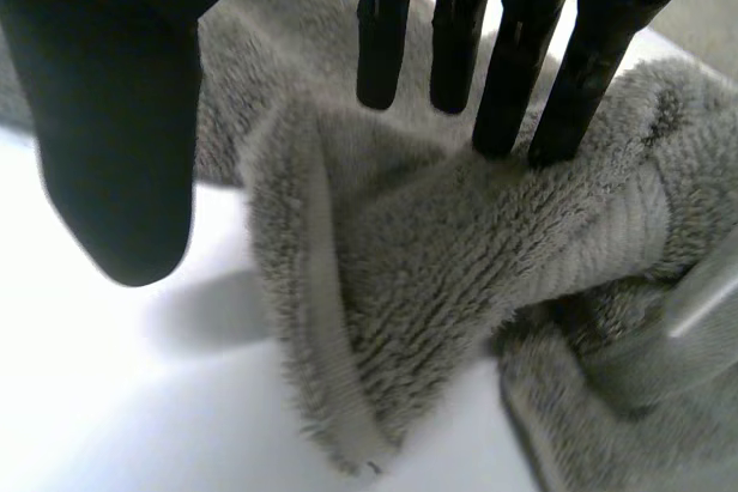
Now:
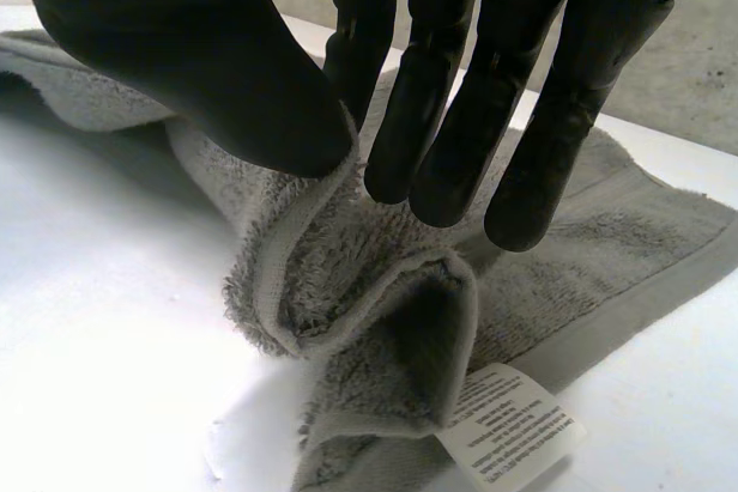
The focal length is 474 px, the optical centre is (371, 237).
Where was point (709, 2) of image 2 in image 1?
out of view
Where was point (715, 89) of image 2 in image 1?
out of view
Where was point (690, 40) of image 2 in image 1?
out of view
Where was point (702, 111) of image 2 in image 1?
out of view
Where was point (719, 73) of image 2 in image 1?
out of view
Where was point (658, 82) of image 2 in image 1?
out of view
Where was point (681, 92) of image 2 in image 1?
out of view
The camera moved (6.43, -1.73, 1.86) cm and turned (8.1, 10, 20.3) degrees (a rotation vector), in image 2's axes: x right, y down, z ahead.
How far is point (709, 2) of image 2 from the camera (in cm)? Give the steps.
In image 1: out of view, so can't triangulate
Depth by eye ≈ 50.3 cm
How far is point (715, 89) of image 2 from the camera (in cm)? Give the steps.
In image 1: out of view, so can't triangulate
Depth by eye ≈ 52.7 cm
